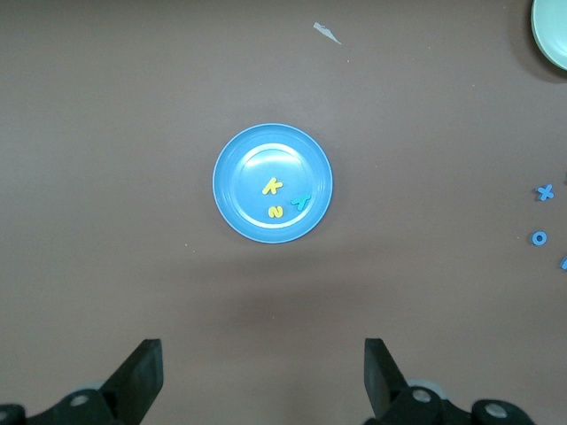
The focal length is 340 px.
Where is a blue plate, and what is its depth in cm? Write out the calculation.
Location: (272, 176)
Edge pixels: (272, 123), (272, 243)
Size in pixels = 243 - 123 = 120 px
Physical size ≈ 19.8 cm
Depth = focal length × physical size / size in pixels = 340 × 19.8 / 120 = 56.1 cm
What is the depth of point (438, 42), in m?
0.565
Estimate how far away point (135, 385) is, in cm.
12.2
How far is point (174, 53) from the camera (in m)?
0.565
